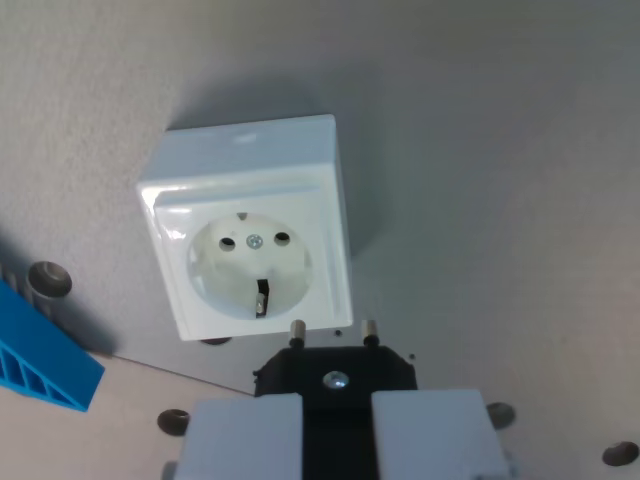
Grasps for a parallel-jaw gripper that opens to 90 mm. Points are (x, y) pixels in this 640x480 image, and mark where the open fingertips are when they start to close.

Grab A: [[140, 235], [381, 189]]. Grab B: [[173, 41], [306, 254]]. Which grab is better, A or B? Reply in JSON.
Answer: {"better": "A", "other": "finger_hits_object"}

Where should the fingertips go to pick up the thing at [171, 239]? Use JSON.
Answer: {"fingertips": [[146, 233], [375, 209]]}

